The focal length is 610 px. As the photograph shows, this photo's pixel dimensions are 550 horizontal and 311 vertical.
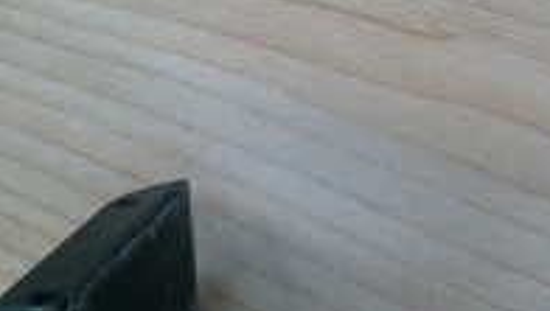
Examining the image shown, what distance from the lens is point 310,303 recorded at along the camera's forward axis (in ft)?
0.34

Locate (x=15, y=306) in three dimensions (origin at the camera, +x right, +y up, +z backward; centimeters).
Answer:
(-2.5, -1.5, -6.4)

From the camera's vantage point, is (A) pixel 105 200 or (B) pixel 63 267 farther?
(A) pixel 105 200

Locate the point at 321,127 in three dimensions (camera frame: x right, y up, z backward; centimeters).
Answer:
(0.9, 0.5, -12.1)

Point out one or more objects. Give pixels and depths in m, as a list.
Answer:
- counter [405, 26]: 0.131 m

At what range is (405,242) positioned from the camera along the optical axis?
0.348 feet

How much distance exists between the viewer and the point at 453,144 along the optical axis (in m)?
0.12

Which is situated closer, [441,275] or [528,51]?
[441,275]

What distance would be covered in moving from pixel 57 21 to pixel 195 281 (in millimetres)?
73

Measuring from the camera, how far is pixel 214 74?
0.430 ft

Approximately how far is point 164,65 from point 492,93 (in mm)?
68

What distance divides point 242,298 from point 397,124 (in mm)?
45

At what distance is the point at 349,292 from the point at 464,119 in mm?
42

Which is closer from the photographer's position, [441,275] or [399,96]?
[441,275]

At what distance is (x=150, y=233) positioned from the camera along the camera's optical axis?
79 millimetres

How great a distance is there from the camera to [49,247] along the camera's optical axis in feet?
0.38

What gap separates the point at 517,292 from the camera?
0.324 ft

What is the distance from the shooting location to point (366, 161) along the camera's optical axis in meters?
0.12
